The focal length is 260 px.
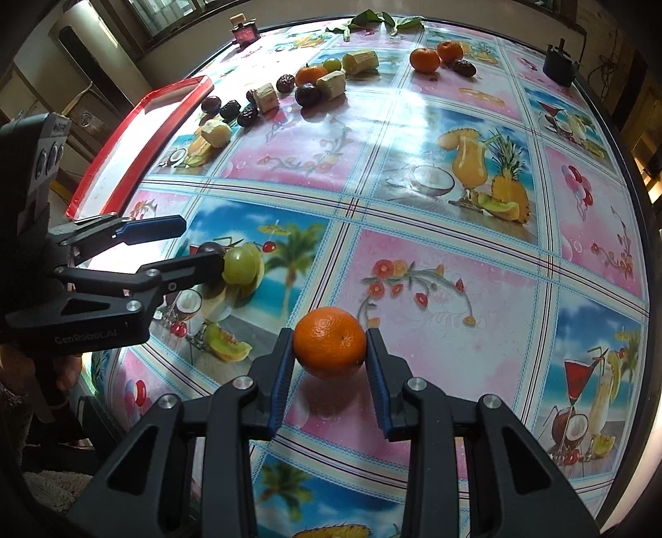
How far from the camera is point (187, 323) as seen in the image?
0.524ft

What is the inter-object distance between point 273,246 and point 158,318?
0.110 m

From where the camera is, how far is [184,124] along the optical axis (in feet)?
0.937

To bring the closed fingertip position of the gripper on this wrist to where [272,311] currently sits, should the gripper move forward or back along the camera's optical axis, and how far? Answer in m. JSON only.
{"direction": "forward", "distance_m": 0.026}

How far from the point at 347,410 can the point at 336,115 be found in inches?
9.36

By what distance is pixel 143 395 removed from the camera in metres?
0.141

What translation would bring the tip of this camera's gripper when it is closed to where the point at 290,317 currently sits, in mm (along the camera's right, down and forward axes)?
(-24, -9, 22)

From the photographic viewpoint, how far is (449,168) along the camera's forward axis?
0.540 ft

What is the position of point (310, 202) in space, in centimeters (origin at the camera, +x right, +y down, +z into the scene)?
(-1.2, -5.0, 17.7)

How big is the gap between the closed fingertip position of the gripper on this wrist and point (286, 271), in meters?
0.058

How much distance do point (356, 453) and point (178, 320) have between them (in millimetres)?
148

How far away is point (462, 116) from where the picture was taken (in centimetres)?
18.1

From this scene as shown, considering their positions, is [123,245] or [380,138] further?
[123,245]

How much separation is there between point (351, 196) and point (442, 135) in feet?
0.334

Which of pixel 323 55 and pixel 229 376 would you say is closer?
pixel 229 376

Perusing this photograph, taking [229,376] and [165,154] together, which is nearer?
[229,376]

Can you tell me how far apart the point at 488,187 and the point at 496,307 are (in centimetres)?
8.9

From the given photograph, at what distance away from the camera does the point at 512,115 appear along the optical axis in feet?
0.565

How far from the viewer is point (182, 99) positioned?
321mm

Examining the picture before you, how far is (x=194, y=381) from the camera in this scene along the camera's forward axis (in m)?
0.140

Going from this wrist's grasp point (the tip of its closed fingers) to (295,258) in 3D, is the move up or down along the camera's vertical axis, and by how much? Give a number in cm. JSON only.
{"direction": "up", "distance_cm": 4.5}

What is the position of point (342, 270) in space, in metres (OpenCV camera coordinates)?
(0.009, -0.001, 0.155)

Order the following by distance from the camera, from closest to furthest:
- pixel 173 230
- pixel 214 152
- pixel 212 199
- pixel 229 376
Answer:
pixel 229 376, pixel 173 230, pixel 212 199, pixel 214 152

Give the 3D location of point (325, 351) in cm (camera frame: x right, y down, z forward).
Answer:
(-0.1, 3.3, 10.4)

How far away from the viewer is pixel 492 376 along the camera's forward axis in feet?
0.372

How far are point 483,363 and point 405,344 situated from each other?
0.048 m

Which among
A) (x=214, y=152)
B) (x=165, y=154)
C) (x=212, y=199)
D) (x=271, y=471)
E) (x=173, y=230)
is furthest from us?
(x=165, y=154)
